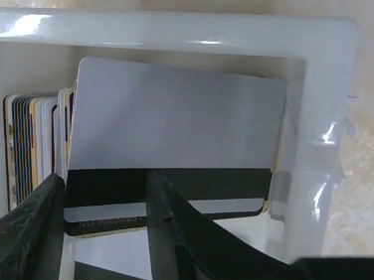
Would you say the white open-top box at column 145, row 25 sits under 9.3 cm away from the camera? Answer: no
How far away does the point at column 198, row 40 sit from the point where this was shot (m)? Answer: 0.122 m
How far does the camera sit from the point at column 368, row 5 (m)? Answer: 0.176 m
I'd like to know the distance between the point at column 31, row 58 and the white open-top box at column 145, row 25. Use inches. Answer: 1.9 in
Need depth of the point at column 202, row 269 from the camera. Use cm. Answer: 7.0 cm
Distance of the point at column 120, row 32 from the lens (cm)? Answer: 12.4 cm
